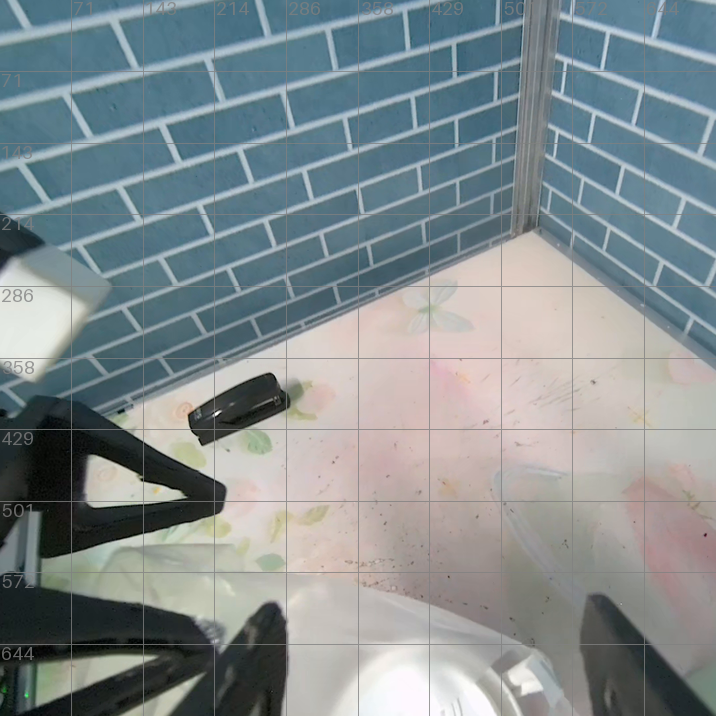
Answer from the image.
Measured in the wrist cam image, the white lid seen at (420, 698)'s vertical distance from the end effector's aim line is 4.2 inches down.
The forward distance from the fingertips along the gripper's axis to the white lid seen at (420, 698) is 1.7 inches.
